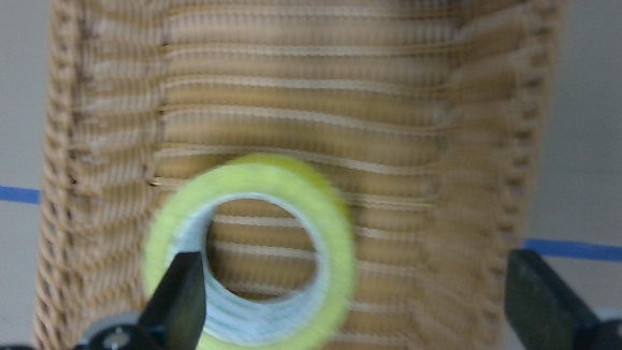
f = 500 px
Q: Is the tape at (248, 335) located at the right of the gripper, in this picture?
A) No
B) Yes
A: A
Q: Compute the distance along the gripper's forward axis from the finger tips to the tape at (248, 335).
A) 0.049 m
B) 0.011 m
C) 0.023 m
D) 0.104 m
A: D
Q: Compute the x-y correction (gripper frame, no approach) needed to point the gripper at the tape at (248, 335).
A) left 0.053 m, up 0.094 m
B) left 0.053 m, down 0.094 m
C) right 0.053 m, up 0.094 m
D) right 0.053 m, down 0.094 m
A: B
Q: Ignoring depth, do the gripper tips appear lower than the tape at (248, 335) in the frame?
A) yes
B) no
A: B
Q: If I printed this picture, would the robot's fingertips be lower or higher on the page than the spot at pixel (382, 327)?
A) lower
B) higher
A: B
